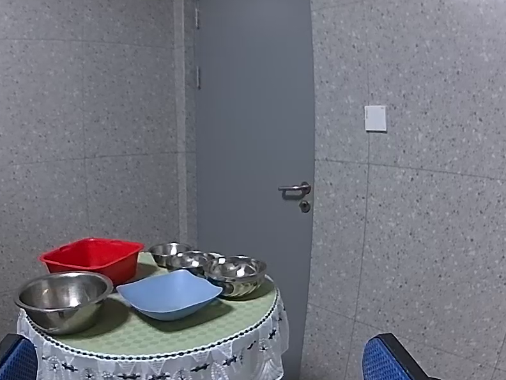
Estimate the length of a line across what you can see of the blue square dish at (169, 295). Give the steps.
Actual size ~ 19.2 cm
Opposite edges: (128, 304), (219, 287)
Size in pixels = sqrt((219 - 128)**2 + (304 - 287)**2) = 93 px
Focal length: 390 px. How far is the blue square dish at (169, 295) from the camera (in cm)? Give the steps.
Depth = focal length * actual size / size in pixels = 390 * 19.2 / 93 = 80.5 cm
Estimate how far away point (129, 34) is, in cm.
194.8
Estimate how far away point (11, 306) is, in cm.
182.2
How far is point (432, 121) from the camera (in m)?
1.059
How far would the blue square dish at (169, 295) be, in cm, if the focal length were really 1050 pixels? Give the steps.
Depth = focal length * actual size / size in pixels = 1050 * 19.2 / 93 = 216.8 cm
